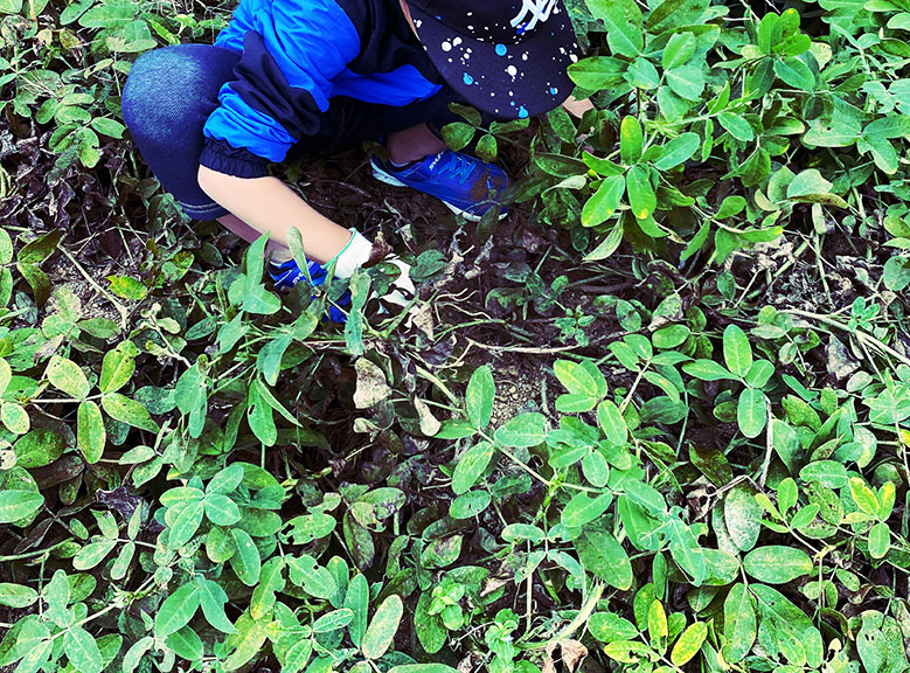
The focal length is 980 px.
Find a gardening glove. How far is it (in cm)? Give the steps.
Position in the image: (365, 258)
Edge pixels: (345, 247), (414, 295)
Span in pixels = √((414 − 345)² + (295 − 247)²) = 84 px
Real span ≈ 10.5 cm
Depth = focal length × real span / span in pixels = 980 × 10.5 / 84 = 122.5 cm
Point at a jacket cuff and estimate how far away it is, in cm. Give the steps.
Position in the image: (233, 159)
Edge pixels: (202, 150), (268, 171)
Span in pixels = √((268 − 202)² + (171 − 150)²) = 69 px
Real span ≈ 8.0 cm
Depth = focal length × real span / span in pixels = 980 × 8.0 / 69 = 113.6 cm
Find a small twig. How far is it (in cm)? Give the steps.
Position in the image: (525, 348)
Edge pixels: (469, 341), (581, 347)
Span in pixels = √((581 − 469)² + (347 − 341)²) = 112 px
Real span ≈ 13.4 cm
Depth = focal length × real span / span in pixels = 980 × 13.4 / 112 = 117.2 cm
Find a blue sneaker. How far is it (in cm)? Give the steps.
Position in the image: (450, 181)
Edge pixels: (370, 164), (502, 192)
Span in pixels = √((502 − 370)² + (192 − 164)²) = 135 px
Real span ≈ 19.1 cm
Depth = focal length × real span / span in pixels = 980 × 19.1 / 135 = 138.7 cm
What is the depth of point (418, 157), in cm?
137.0
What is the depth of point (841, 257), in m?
1.210
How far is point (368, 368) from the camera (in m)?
1.026
